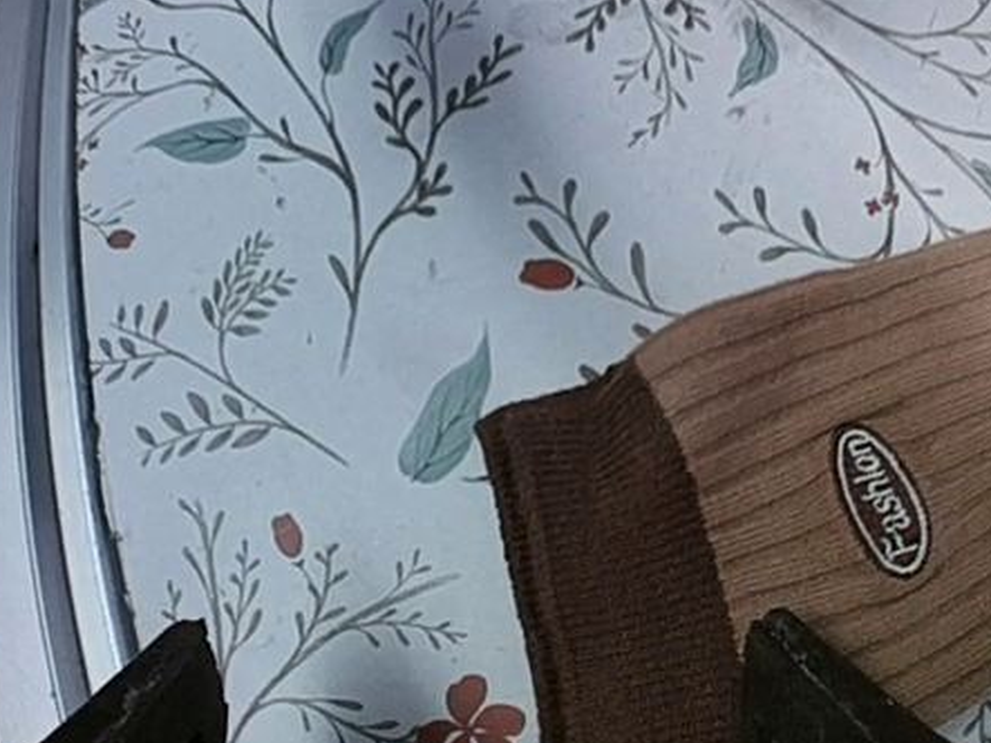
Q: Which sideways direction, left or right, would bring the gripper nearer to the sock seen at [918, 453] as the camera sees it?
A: right
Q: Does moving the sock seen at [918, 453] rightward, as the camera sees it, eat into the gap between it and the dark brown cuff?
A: no
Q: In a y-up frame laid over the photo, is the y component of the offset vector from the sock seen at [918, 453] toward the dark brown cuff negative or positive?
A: negative
